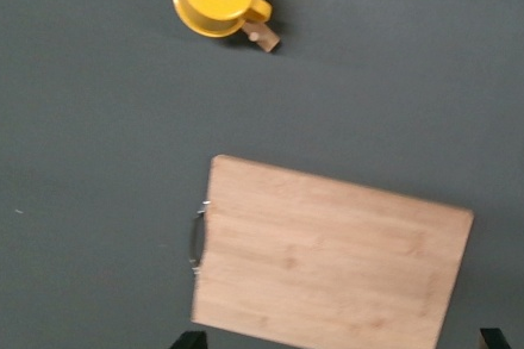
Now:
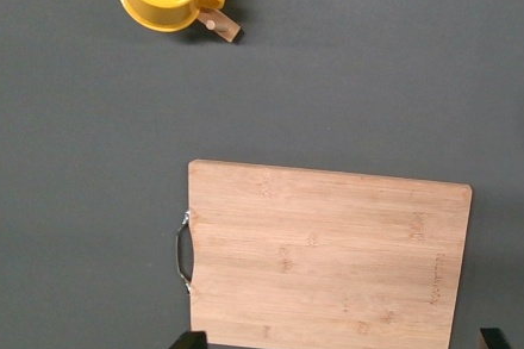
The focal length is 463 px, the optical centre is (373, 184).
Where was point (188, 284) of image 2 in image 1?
[196, 268]
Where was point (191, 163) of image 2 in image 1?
[215, 158]
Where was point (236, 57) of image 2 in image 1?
[271, 66]
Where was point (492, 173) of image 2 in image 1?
[493, 204]
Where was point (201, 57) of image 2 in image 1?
[239, 62]
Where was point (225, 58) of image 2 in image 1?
[261, 65]
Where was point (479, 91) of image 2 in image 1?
[491, 127]
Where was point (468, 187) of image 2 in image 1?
[470, 213]
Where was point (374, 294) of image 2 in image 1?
[369, 301]
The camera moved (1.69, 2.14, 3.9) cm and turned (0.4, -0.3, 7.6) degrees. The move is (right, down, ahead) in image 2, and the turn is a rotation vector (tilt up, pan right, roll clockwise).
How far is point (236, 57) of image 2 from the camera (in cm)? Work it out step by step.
In image 1: (271, 66)
Lens distortion: small
Corrected for the turn = (271, 66) rotated by (-0.4, 0.3, -7.6) degrees = (259, 84)
Parallax in y = 84 - 57 = 27 px
Pixels from centre = 84 - 184 = -100 px
Depth = (focal length * move down - pixels from centre * move ahead) / parallax = (463 * 2.14 - (-100) * 3.9) / 27 = (990.82 - (-390)) / 27 = 1380.82 / 27 = 51.1 cm
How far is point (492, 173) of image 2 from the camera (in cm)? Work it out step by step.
In image 1: (493, 204)
Lens distortion: small
Corrected for the turn = (493, 204) rotated by (-0.4, 0.3, -7.6) degrees = (497, 191)
Parallax in y = 191 - 173 = 18 px
Pixels from centre = 191 - 184 = 7 px
Depth = (focal length * move down - pixels from centre * move ahead) / parallax = (463 * 2.14 - 7 * 3.9) / 18 = (990.82 - 27.3) / 18 = 963.52 / 18 = 53.5 cm
